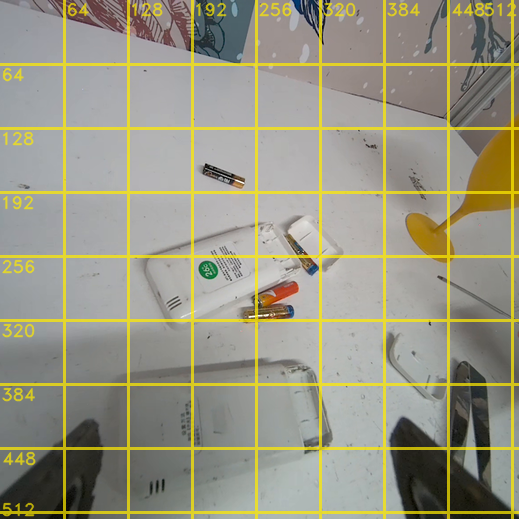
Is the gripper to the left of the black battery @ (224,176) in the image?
nope

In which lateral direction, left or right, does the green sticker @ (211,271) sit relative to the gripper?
left

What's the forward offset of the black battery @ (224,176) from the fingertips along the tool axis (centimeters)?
24.4

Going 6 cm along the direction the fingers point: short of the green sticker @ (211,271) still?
yep

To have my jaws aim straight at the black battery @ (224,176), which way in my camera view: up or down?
up

